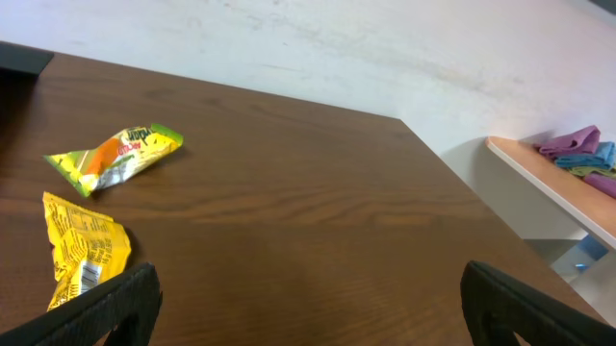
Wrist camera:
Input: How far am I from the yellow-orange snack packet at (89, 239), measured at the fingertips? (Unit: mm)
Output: Around 191 millimeters
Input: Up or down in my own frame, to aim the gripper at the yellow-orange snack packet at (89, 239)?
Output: Down
